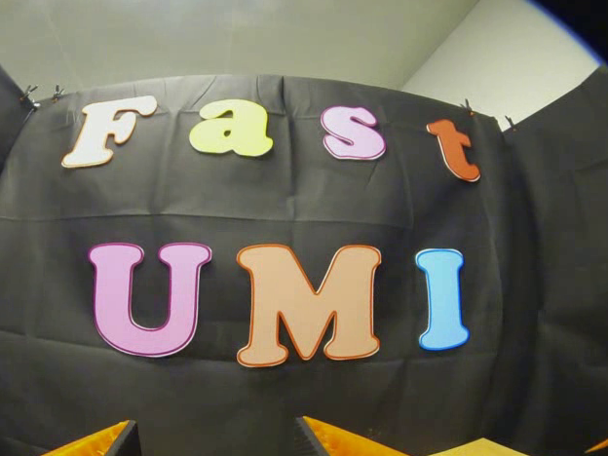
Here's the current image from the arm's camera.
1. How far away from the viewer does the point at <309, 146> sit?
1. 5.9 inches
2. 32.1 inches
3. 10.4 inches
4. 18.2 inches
2
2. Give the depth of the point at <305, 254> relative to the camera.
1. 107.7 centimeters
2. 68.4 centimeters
2
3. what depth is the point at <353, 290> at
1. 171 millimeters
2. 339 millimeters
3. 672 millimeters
3
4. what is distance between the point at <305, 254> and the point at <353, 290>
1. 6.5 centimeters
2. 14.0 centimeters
2
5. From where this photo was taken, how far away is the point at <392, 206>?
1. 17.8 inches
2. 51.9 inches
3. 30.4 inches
3
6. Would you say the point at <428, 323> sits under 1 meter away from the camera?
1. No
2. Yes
2
